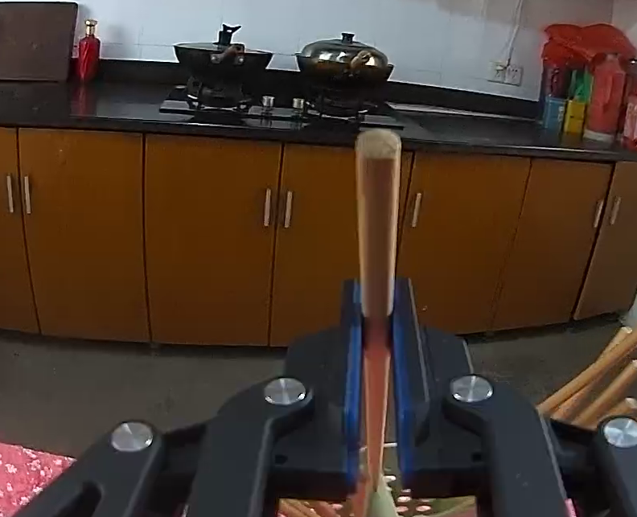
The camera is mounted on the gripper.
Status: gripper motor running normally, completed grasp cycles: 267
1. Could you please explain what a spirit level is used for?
A spirit level is used to check whether a surface is perfectly horizontal or vertical.
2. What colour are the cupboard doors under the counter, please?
Orange-brown
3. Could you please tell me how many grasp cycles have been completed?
267 cycles
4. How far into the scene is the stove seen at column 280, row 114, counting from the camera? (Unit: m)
1.36
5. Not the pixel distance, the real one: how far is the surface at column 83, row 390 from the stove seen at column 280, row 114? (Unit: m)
1.00
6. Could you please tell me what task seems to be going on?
Picking up a wooden stick
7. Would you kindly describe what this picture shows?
A black gripper with blue-lined jaws holds a wooden stick upright in a kitchen, with a stove and two lidded pans on the counter behind it.
